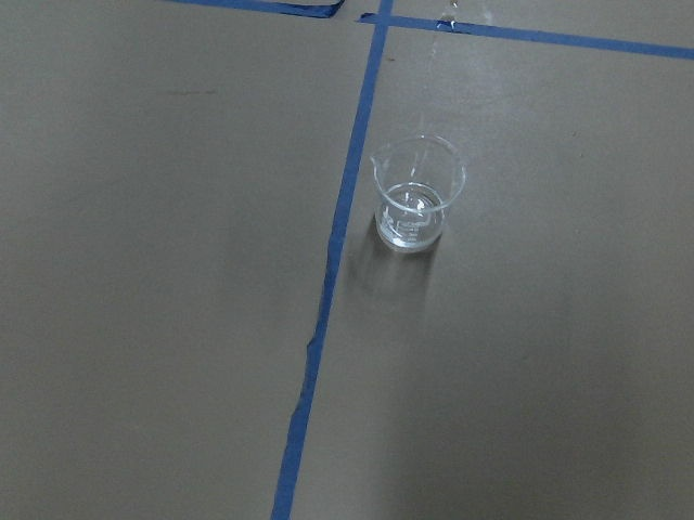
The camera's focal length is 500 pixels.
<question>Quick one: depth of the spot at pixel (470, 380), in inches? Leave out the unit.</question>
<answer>11.4</answer>
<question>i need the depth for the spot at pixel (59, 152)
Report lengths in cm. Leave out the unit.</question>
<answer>35.2</answer>
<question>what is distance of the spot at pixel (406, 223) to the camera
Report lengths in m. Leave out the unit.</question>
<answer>0.311</answer>
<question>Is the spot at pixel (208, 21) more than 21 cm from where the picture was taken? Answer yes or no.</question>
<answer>Yes</answer>
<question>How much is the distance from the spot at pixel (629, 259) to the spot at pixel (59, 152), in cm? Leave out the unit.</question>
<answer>38.8</answer>
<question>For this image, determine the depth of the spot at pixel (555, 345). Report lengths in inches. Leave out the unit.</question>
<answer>11.6</answer>
